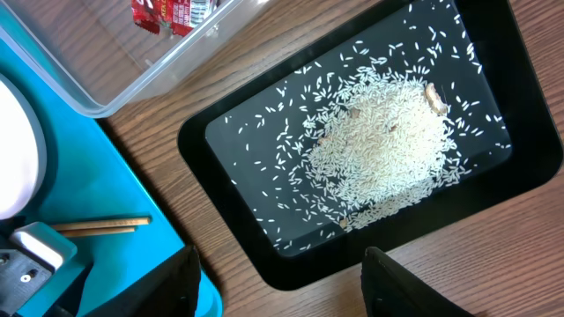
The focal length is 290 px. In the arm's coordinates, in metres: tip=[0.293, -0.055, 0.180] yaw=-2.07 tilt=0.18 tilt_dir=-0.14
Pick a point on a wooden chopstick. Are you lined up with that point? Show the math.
Wooden chopstick: at (83, 232)
Spot straight below the gripper: (292, 143)
Gap right in the image ≈ -0.235 m
Gap up in the image ≈ -0.110 m
Image right, in the arm's axes = (cos(yaw), sin(yaw)) = (cos(-2.07), sin(-2.07)) = (-0.479, -0.878)
Image up, in the arm's axes = (-sin(yaw), cos(yaw)) = (0.878, -0.479)
Move = gap right × image right + gap up × image up = -0.235 × (-0.479, -0.878) + (-0.110) × (0.878, -0.479) = (0.016, 0.259) m
New position = tip + move = (0.293, -0.055) + (0.016, 0.259) = (0.309, 0.204) m
Distance to move = √(0.016² + 0.259²) = 0.259 m
Lined up (within 0.02 m)? 0.259 ≥ 0.02, so no
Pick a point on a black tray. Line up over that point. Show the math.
Black tray: at (522, 170)
Spot straight below the gripper: (292, 143)
Gap right in the image ≈ 0.208 m
Gap up in the image ≈ -0.018 m
Image right, in the arm's axes = (cos(yaw), sin(yaw)) = (cos(-2.07), sin(-2.07)) = (-0.479, -0.878)
Image up, in the arm's axes = (-sin(yaw), cos(yaw)) = (0.878, -0.479)
Move = gap right × image right + gap up × image up = 0.208 × (-0.479, -0.878) + (-0.018) × (0.878, -0.479) = (-0.115, -0.174) m
New position = tip + move = (0.293, -0.055) + (-0.115, -0.174) = (0.178, -0.229) m
Distance to move = √((-0.115)² + (-0.174)²) = 0.209 m
Lined up before moving (within 0.02 m)? 0.209 ≥ 0.02, so no
